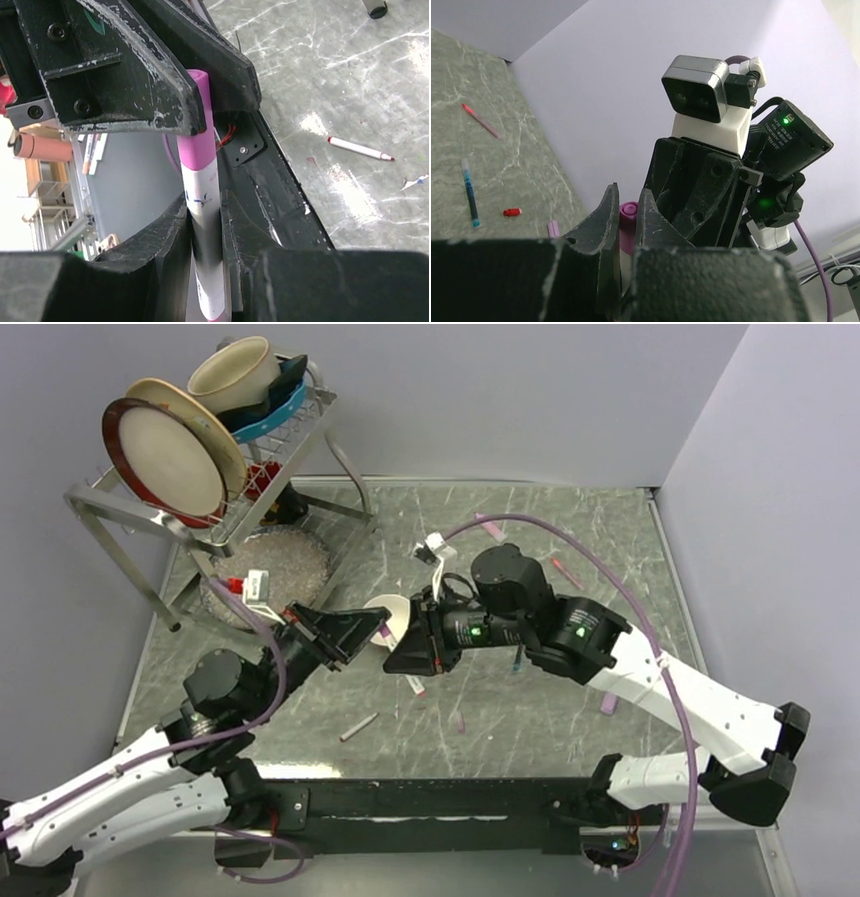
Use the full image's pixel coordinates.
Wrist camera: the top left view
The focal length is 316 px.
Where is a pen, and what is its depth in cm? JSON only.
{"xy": [203, 214], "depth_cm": 12.1}
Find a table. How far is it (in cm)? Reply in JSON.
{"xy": [372, 70], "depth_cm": 41.4}
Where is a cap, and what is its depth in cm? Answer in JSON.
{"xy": [198, 153], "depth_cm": 10.8}
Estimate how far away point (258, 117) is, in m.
0.515
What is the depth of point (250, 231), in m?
0.091
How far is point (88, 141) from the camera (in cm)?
83.1
